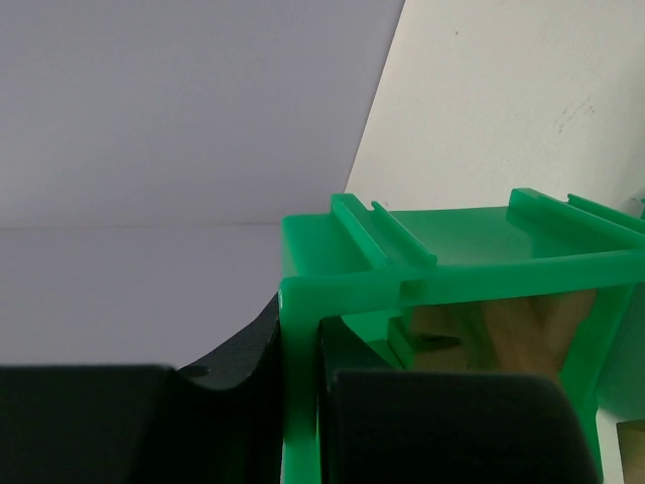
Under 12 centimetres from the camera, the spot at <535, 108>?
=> No
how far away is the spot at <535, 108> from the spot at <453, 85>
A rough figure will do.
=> 12 centimetres
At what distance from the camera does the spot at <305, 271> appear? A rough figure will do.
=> 12 centimetres
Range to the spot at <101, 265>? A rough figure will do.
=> 76 centimetres
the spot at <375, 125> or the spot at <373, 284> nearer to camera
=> The spot at <373, 284>
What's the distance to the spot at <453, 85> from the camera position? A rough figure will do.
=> 37 centimetres
